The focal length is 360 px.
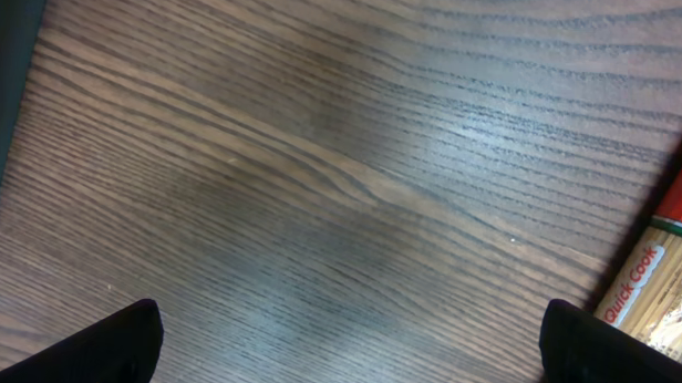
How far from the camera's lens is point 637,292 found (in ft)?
0.510

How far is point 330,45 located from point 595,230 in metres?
0.157

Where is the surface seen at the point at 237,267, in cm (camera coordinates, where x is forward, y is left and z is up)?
(19.2, 5.5, -4.0)

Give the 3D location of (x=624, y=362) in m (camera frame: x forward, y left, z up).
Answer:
(0.064, -0.052, -0.031)

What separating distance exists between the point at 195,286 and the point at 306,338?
0.218ft

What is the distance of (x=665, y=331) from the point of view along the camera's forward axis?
150 mm

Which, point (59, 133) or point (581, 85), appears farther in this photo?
point (59, 133)

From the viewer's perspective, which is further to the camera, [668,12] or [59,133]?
[59,133]

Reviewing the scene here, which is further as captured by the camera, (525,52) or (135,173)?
(135,173)

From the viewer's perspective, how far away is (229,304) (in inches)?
7.70

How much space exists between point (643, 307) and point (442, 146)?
4.42 inches

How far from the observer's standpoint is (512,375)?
0.616 feet

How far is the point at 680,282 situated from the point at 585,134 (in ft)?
0.241

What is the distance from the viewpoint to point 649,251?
0.156 m

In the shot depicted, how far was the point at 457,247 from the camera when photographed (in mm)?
180

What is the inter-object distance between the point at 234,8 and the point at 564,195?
7.21 inches

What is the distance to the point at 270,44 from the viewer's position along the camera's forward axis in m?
0.173

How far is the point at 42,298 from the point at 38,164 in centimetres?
7.7

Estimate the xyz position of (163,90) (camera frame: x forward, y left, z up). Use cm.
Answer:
(18.1, 8.9, 5.1)

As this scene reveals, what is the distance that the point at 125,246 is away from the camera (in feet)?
0.642

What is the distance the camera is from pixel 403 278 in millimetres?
185
